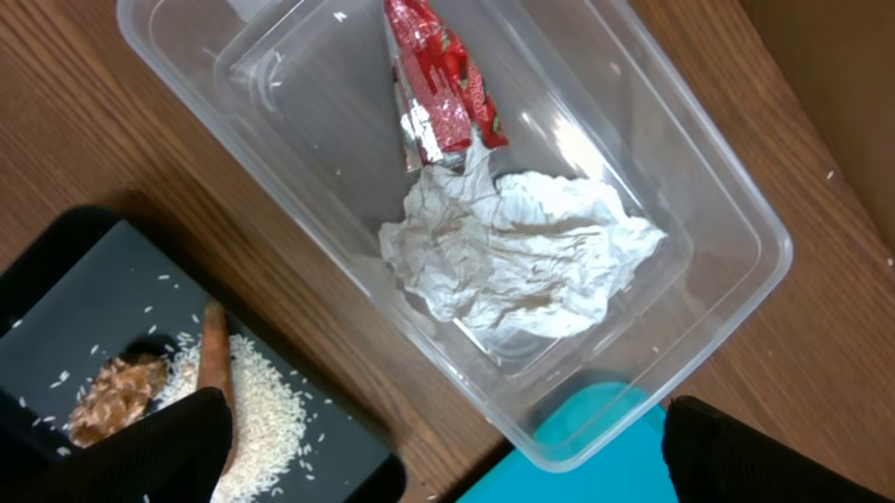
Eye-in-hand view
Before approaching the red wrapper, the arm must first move 0 cm left and 3 cm up.
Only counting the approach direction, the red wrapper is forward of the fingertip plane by 22 cm.
